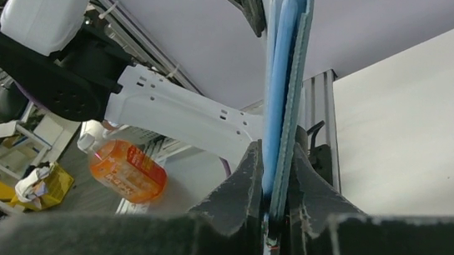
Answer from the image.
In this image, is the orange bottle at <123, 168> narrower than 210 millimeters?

yes

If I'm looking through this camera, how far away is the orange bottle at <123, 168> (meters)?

0.742 meters

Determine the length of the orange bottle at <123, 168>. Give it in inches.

7.9 inches

